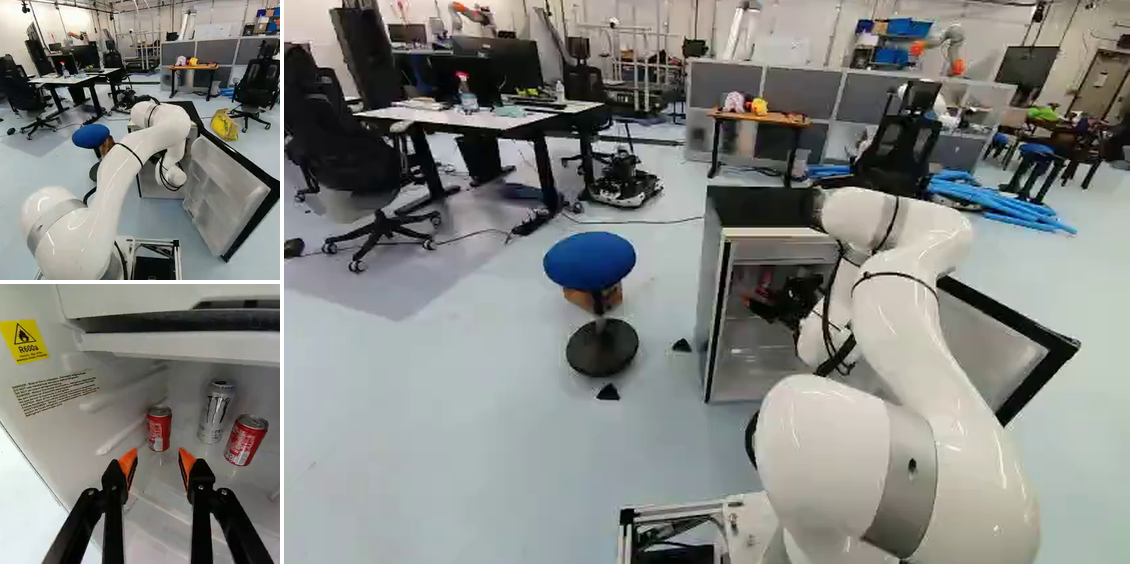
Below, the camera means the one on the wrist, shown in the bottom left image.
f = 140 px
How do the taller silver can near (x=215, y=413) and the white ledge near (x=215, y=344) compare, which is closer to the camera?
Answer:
The white ledge, by the look of it.
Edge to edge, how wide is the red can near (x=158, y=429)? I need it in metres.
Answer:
0.052 m, roughly.
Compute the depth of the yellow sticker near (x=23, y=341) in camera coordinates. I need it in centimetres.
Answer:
The camera is 11.8 cm from the yellow sticker near (x=23, y=341).
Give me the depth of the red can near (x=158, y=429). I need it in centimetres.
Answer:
Depth: 30.4 cm.
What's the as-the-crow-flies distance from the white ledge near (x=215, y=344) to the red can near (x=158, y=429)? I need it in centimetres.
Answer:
approx 21.8 cm
